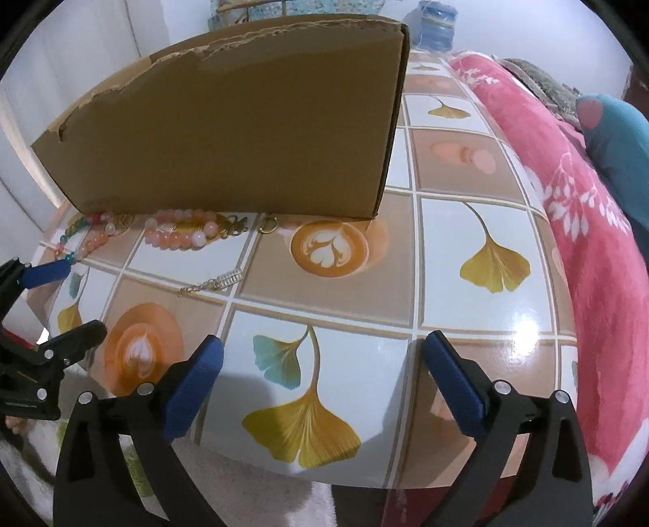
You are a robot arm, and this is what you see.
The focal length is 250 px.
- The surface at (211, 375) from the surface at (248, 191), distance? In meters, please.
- 0.11 m or so.
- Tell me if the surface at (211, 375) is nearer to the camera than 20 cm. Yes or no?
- Yes
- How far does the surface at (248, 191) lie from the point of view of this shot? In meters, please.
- Around 0.15 m.
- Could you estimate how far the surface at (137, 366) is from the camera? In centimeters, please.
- Approximately 11 cm.
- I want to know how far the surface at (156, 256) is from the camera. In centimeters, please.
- 14 cm.
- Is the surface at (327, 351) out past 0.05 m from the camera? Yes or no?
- Yes
